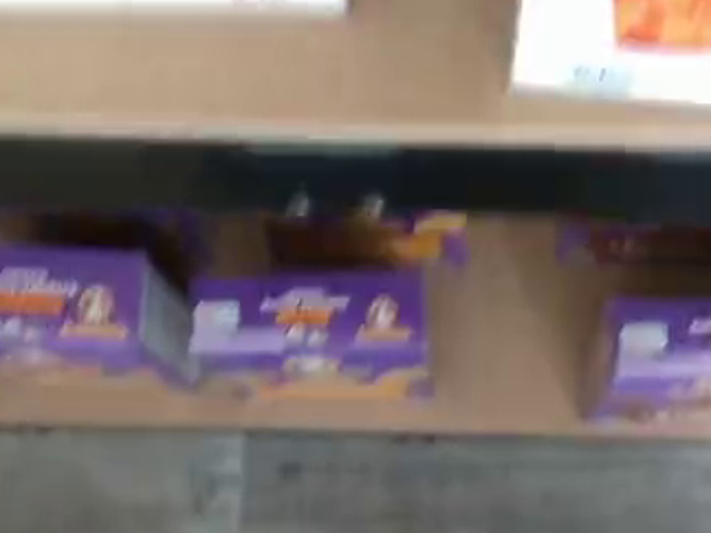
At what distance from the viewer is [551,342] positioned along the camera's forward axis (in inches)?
36.96

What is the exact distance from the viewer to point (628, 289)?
94.0cm

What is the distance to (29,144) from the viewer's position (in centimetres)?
35.2

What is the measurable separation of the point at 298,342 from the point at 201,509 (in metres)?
0.301

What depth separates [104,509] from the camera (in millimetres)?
1018

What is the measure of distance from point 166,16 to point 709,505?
0.760m

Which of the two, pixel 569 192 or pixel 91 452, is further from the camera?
pixel 91 452

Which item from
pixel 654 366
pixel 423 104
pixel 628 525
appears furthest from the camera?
pixel 628 525

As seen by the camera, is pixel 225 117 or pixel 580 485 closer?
pixel 225 117

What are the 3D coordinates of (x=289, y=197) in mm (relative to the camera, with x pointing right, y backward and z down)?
(-18, -367, -19)

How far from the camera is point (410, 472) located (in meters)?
1.002

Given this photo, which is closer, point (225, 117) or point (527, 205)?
point (225, 117)

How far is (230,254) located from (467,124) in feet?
2.169

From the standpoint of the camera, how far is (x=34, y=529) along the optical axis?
101.9 centimetres

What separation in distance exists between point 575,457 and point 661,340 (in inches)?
10.61

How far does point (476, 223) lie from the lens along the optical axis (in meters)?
0.965

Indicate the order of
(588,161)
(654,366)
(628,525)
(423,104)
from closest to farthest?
(423,104)
(588,161)
(654,366)
(628,525)

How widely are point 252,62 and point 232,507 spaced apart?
73.1 cm

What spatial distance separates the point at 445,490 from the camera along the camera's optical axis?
39.24 inches

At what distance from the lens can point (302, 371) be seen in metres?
0.822

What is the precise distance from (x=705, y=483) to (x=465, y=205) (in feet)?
2.228

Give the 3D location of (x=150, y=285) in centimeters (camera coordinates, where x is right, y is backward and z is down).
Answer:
(-12.2, -79.3, 1.1)

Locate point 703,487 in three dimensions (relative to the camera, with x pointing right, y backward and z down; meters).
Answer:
(0.260, -0.979, 0.165)
